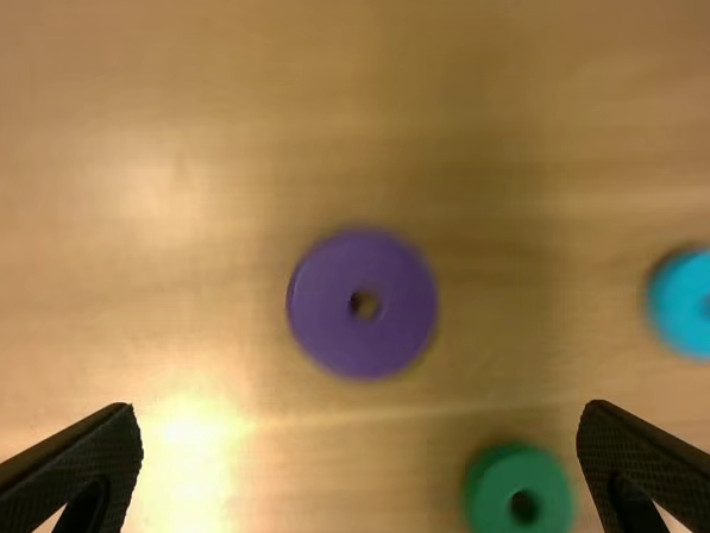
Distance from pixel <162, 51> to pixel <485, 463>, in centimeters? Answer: 28.0cm.
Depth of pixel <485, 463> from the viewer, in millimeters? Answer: 238mm.
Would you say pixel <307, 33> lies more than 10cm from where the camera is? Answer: Yes.
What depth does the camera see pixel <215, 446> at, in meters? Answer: 0.236m.
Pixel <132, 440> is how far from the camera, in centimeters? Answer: 7.9cm.
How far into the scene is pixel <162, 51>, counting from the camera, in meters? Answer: 0.253m.
